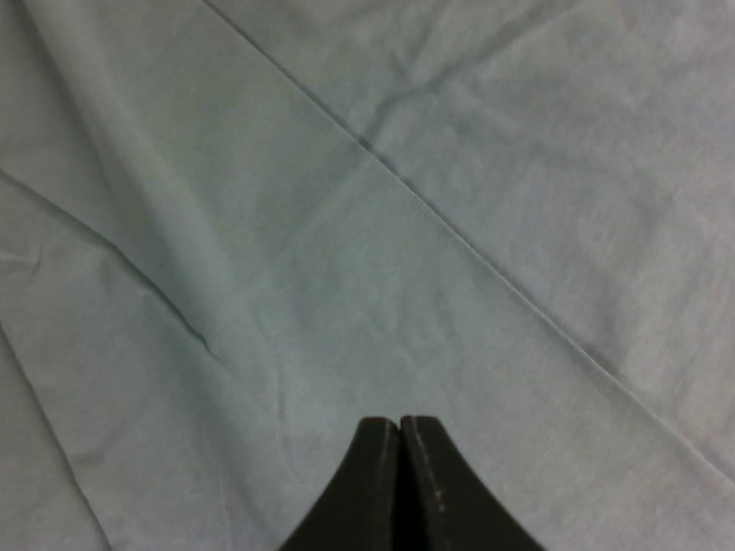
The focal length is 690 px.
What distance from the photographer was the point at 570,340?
0.262 m

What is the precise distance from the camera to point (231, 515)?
26.6 centimetres

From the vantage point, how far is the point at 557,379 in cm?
26.2

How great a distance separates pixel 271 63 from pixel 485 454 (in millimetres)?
173

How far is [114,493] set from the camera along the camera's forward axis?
0.887 feet

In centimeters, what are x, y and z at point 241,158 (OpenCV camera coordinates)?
(-4.9, -4.6, 27.4)

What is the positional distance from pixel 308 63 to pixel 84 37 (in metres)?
0.090

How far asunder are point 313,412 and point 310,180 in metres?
0.090

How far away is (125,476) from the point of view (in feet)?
0.887

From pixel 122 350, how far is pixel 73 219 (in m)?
0.056

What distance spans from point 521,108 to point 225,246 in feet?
0.414

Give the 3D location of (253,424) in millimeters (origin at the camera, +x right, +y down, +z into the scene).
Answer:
(-44, 57, 267)

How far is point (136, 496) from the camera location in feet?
0.885

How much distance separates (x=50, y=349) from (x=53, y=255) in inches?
1.47

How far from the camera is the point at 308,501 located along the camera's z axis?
0.264 metres

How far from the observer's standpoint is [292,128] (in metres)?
0.273

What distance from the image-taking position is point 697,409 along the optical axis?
0.847 feet

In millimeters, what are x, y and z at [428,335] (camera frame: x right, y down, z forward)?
(23, 23, 266)
